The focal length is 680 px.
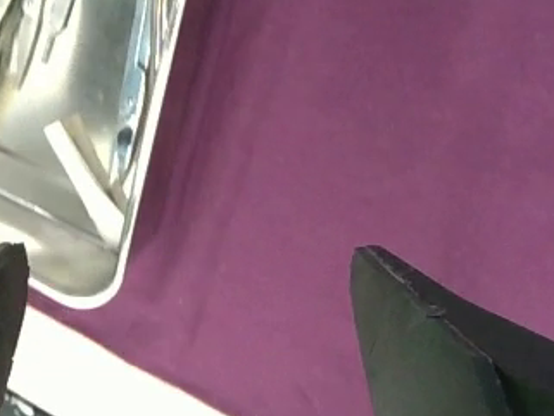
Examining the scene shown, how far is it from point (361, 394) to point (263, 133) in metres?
0.134

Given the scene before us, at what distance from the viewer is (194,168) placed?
0.318 metres

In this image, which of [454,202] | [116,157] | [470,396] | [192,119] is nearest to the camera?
[470,396]

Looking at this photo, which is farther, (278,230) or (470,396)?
(278,230)

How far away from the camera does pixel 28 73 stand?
329mm

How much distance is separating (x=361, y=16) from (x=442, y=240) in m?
0.099

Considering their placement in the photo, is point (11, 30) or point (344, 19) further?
point (11, 30)

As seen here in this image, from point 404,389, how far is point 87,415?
0.334 m

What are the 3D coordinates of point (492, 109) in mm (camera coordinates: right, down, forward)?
(82, -38, 265)

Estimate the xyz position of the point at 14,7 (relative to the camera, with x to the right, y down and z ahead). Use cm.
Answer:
(-12.9, -9.8, 31.5)

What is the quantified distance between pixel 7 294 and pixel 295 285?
205 millimetres

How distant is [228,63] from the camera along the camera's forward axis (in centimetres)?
29.3

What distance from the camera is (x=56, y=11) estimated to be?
31.0 cm

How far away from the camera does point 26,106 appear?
33.8 cm

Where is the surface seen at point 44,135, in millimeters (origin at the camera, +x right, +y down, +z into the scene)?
(-121, -38, 341)

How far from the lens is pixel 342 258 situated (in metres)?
0.310

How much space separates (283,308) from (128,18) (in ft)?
0.508

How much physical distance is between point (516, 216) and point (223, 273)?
0.448 feet

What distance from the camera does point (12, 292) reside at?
0.439 ft

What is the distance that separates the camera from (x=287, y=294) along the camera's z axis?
0.327 meters

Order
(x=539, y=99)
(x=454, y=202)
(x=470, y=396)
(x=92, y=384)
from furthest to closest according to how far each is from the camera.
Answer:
(x=92, y=384), (x=454, y=202), (x=539, y=99), (x=470, y=396)

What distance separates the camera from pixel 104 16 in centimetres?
30.4
